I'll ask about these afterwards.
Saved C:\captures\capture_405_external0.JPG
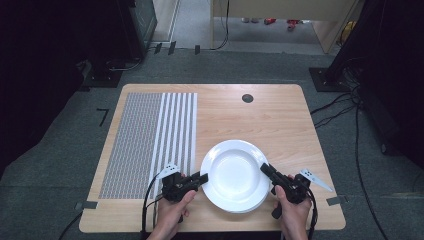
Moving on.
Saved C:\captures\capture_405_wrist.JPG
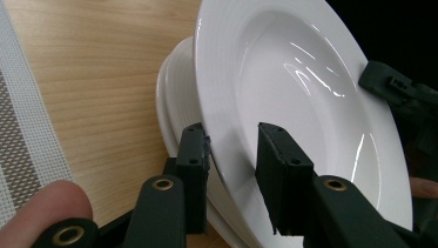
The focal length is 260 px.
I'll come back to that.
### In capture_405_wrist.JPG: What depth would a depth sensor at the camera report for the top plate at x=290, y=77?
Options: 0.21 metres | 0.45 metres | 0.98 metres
0.21 metres

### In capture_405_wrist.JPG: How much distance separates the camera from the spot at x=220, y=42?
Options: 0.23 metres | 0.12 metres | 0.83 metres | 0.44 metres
0.12 metres

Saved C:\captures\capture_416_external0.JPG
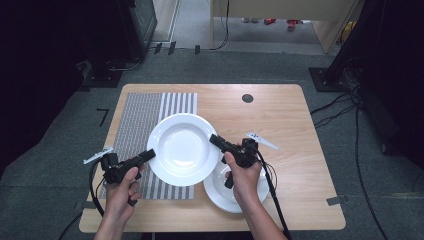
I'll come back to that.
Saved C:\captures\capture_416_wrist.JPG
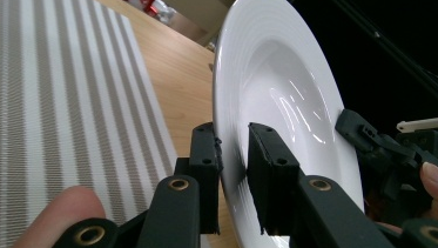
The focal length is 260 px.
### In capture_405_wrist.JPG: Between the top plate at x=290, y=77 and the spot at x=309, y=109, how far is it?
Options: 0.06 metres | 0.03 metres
0.03 metres

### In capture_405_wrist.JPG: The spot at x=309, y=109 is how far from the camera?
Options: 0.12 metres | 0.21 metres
0.21 metres

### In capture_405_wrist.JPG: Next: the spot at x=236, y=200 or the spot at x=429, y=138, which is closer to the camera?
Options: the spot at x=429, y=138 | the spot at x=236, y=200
the spot at x=236, y=200

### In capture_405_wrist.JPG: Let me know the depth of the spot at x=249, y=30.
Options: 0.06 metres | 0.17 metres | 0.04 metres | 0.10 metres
0.17 metres

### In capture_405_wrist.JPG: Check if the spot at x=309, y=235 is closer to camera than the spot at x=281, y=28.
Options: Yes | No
Yes

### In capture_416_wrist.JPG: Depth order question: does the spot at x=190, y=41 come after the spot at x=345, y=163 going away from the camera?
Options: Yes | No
Yes

